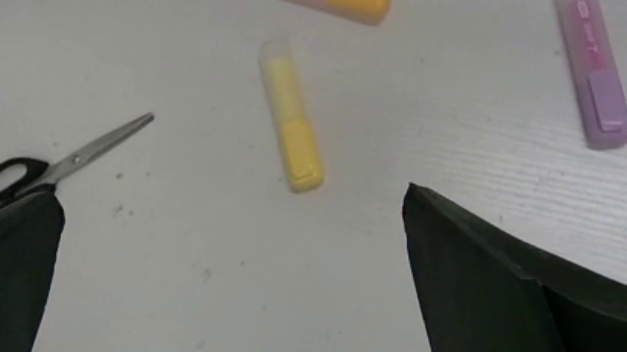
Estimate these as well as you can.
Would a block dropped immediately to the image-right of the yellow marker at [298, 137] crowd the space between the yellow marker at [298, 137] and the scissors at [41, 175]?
no
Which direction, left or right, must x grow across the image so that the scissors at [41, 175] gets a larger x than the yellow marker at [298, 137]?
left
